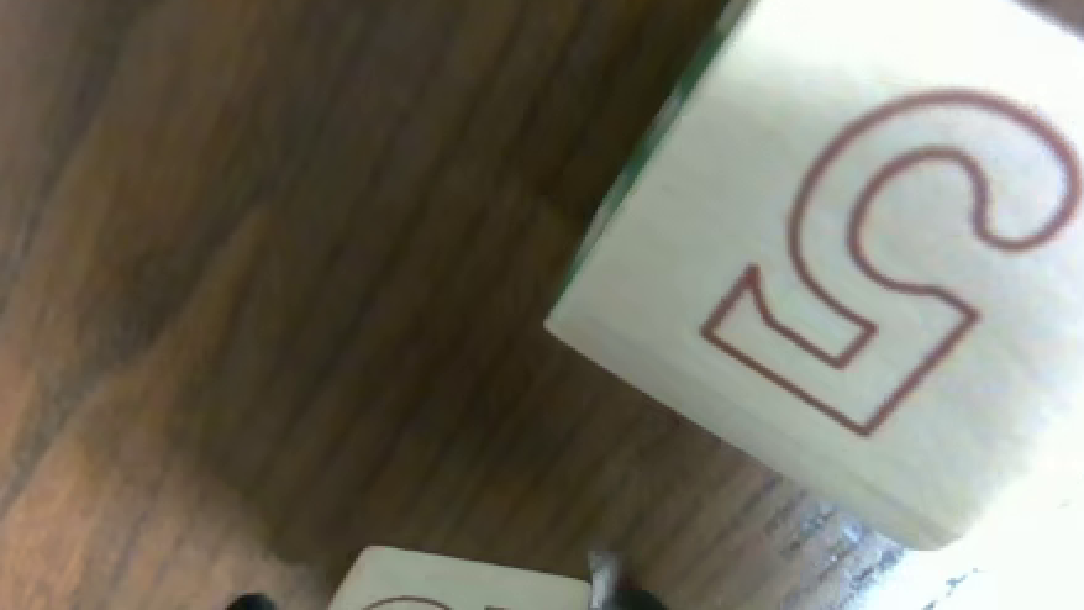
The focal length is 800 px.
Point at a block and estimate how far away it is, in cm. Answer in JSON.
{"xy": [902, 275], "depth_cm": 4.5}
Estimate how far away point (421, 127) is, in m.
0.081
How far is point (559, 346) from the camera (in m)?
0.085
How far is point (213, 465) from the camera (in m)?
0.105
